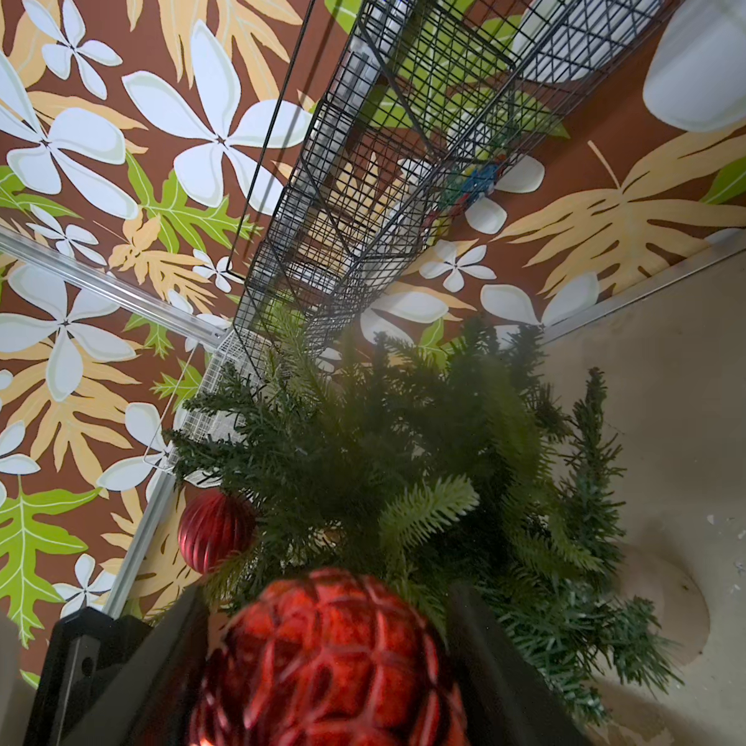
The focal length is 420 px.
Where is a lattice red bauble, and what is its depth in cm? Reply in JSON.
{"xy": [330, 664], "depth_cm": 7.1}
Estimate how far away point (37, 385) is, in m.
0.781
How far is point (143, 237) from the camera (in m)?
0.708
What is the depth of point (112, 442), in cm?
80.2
